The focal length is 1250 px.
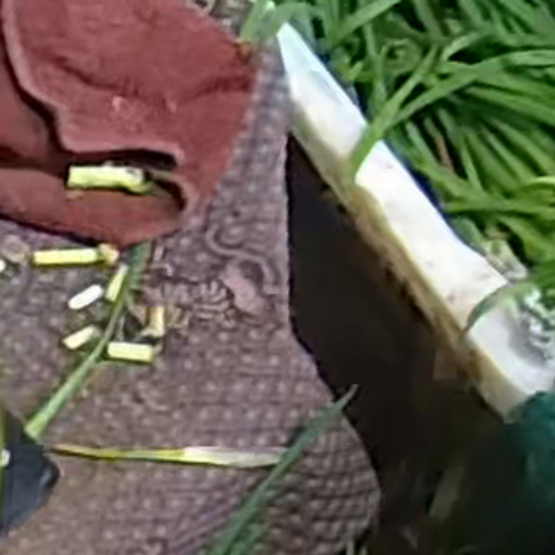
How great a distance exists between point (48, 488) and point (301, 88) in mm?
211

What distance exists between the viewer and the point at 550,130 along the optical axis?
55.1cm

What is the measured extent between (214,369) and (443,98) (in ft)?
0.654

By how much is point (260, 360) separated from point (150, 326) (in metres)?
0.042

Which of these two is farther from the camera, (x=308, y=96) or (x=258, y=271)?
(x=308, y=96)

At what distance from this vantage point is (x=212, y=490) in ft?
1.474

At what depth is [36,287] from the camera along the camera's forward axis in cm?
46.7

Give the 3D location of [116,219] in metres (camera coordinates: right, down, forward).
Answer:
(-0.061, -0.022, 0.475)

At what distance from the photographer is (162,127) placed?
48.4cm

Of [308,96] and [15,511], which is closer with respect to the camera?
[15,511]

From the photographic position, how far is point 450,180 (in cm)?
55.9

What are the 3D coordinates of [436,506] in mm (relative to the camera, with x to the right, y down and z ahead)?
(71, 102, 558)

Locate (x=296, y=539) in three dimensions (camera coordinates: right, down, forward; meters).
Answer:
(0.008, 0.105, 0.496)

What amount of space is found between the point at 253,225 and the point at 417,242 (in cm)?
6.9

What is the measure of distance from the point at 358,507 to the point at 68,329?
0.472 feet

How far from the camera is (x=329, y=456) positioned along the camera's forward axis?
1.595 feet

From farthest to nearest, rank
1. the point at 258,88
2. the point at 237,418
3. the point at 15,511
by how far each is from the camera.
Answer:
the point at 258,88
the point at 237,418
the point at 15,511

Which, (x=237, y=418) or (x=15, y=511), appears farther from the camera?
(x=237, y=418)

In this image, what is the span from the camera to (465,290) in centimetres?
48.8

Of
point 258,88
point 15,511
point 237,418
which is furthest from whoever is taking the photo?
point 258,88

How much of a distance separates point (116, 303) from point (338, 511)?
0.126 m

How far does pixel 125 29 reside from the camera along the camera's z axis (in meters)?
0.487

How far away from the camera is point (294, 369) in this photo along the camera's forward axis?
470 mm
